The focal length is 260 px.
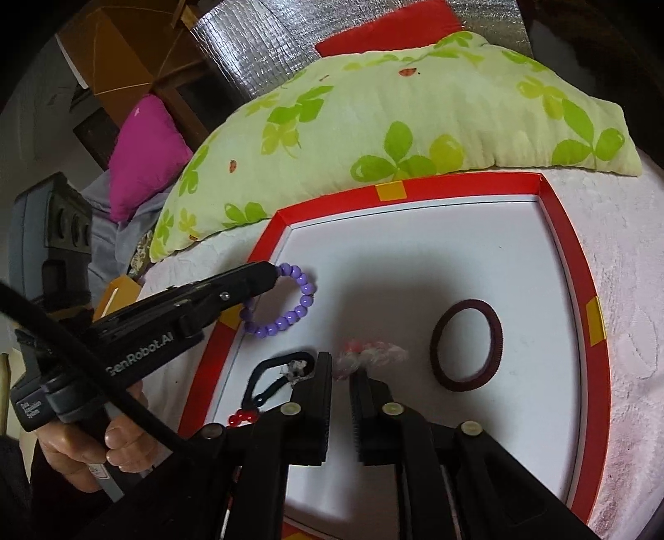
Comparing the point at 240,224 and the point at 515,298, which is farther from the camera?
the point at 240,224

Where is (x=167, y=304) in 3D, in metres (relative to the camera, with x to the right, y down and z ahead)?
(-0.076, 0.005, 0.097)

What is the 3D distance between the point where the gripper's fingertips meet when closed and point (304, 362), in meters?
0.042

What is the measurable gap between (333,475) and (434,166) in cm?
27.2

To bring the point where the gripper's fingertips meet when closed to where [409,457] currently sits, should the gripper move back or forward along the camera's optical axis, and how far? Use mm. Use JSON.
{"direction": "back", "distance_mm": 76}

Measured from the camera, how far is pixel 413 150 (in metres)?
0.216

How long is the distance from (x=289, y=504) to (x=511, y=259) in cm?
21.9

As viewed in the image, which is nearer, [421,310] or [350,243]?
[421,310]

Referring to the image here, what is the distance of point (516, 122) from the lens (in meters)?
0.156

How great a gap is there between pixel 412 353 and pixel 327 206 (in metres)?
0.166

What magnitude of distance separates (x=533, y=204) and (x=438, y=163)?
10.3 centimetres

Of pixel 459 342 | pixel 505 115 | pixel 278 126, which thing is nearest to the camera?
pixel 459 342

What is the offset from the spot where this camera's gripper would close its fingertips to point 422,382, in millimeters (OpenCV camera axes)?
(48, 14, 3)

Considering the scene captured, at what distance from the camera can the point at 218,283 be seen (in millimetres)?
128

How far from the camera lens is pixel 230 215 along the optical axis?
0.337 m

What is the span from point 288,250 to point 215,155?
0.233 metres

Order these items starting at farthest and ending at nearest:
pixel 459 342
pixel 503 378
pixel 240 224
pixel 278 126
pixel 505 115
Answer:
pixel 240 224, pixel 278 126, pixel 505 115, pixel 459 342, pixel 503 378

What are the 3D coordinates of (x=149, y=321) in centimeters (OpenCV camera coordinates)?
(-7.1, 1.1, 7.7)

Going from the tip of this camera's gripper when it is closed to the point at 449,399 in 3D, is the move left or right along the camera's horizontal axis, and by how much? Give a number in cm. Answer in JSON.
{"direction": "right", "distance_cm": 6.1}

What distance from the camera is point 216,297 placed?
0.121 m

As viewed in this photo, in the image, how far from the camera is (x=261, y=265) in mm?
151

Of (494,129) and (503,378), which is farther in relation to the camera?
(494,129)

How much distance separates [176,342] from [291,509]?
125 mm

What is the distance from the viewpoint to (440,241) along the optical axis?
0.591ft

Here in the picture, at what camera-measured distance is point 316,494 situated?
0.118m

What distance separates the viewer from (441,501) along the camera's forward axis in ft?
0.127

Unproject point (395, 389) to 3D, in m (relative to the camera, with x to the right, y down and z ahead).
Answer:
(0.034, 0.056, 0.138)
